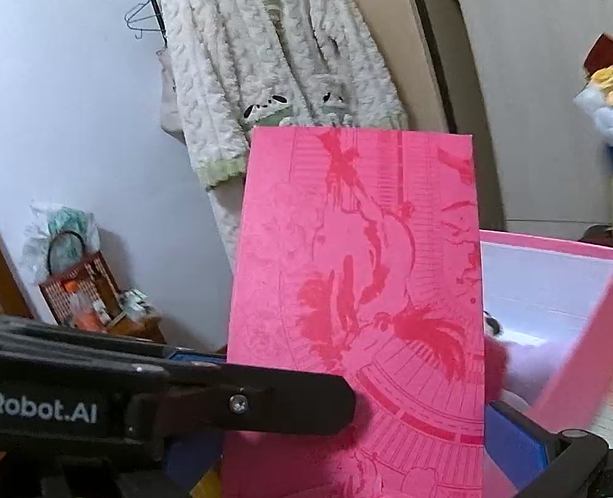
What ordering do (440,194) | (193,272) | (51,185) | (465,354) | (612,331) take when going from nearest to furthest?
(465,354) < (440,194) < (612,331) < (51,185) < (193,272)

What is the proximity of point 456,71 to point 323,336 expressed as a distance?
47.93 inches

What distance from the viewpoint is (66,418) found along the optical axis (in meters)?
0.074

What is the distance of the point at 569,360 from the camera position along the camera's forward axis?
0.736 feet

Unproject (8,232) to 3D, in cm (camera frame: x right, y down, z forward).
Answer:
(-95.6, -8.1, 126.0)

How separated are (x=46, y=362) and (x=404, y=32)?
1250mm

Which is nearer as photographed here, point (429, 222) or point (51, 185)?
point (429, 222)

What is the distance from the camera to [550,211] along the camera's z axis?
0.969 meters

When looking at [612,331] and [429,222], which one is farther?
[612,331]

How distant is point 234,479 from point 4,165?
1.490 meters

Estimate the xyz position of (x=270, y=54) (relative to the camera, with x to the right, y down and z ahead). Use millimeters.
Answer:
(-89, -451, 1005)

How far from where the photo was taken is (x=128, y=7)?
1368 mm

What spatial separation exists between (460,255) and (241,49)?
0.972 metres

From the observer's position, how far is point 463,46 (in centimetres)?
117.3

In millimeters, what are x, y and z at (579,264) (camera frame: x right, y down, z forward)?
(220, 8, 329)

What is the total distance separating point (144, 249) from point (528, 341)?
138.6 cm

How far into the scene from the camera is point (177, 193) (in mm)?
1590

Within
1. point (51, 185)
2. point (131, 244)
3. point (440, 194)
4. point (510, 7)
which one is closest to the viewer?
point (440, 194)

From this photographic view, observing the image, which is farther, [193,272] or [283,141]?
[193,272]

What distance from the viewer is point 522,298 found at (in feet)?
1.283

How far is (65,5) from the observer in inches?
48.79

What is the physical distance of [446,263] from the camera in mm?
149

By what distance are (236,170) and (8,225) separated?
33.52 inches
